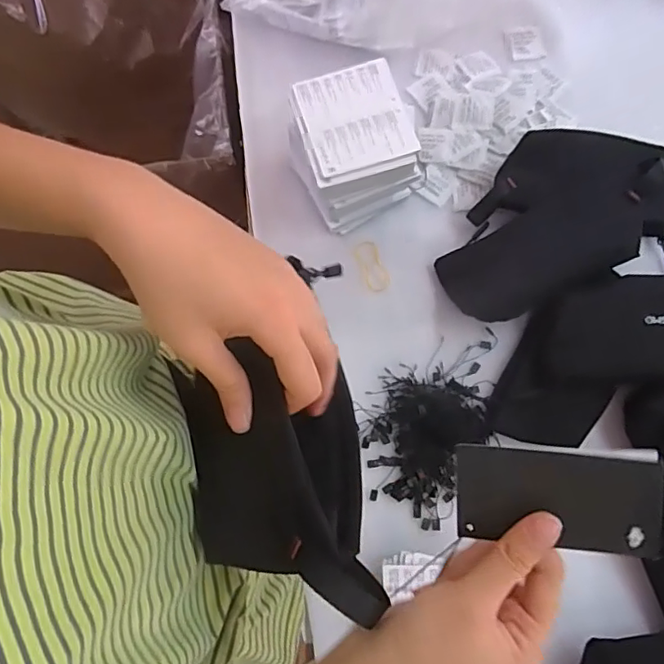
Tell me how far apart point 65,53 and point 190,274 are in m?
0.980

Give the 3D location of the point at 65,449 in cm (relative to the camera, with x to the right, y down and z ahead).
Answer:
(-10.6, 4.7, 22.2)

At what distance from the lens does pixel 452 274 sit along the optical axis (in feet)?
1.829

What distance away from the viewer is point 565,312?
1.707ft

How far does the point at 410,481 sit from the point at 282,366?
286mm

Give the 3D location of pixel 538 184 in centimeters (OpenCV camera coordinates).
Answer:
(19.9, -14.2, 54.4)

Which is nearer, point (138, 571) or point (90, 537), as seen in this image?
point (90, 537)

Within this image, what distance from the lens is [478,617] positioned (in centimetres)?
25.5

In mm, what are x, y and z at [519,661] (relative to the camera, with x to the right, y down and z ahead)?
(88, 154, 257)

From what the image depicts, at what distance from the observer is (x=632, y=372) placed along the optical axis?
495 millimetres

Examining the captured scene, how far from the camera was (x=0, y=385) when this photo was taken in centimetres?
19.6

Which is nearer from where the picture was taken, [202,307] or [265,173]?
[202,307]

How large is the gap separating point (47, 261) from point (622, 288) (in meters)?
0.474

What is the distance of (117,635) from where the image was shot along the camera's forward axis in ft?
0.770

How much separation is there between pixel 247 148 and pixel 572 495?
507 millimetres

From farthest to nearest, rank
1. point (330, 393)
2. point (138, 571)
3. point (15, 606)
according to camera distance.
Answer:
1. point (330, 393)
2. point (138, 571)
3. point (15, 606)

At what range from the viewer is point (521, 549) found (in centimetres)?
26.1

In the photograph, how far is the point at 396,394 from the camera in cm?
53.6

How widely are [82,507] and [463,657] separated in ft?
0.599

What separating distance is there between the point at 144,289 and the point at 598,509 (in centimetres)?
23.1

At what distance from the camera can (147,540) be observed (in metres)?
0.271

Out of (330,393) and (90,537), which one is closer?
(90,537)

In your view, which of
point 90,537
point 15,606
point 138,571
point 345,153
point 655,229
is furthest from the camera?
point 655,229
